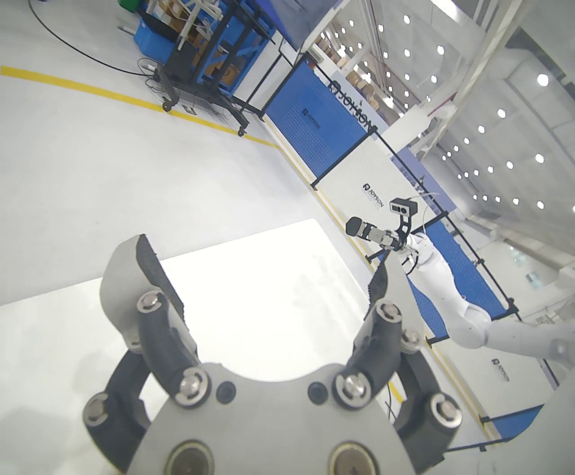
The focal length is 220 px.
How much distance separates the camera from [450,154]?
580.3 centimetres

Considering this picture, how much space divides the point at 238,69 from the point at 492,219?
694.9 cm

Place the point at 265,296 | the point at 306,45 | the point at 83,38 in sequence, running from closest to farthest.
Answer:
the point at 265,296, the point at 83,38, the point at 306,45

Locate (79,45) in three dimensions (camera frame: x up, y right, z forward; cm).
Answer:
(151.3, -151.3, 146.4)

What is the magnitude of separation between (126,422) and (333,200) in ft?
11.427

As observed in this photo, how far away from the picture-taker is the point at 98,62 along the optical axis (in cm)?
151.8

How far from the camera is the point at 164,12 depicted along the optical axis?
2.143m

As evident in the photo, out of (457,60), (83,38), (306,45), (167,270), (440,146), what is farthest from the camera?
(440,146)

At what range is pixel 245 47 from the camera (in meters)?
2.362

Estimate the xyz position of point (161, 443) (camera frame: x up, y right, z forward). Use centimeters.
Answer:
(-4.8, -2.7, 4.7)

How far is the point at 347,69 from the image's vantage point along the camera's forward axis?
5010 millimetres

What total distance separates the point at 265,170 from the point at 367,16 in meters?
4.865

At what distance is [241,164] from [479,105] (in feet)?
18.431

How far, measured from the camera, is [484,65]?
332.2cm

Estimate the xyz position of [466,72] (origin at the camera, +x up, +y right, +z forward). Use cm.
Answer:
(319.1, 363.3, 369.5)

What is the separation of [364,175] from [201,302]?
3.161 meters

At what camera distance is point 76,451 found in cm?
17.1

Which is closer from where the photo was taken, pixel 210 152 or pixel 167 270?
pixel 167 270

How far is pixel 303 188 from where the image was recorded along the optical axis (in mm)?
3119

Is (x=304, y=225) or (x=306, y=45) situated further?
(x=306, y=45)

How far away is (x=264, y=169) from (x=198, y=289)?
2295 mm

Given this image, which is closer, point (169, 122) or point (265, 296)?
point (265, 296)

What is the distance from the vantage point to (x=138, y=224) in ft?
3.403
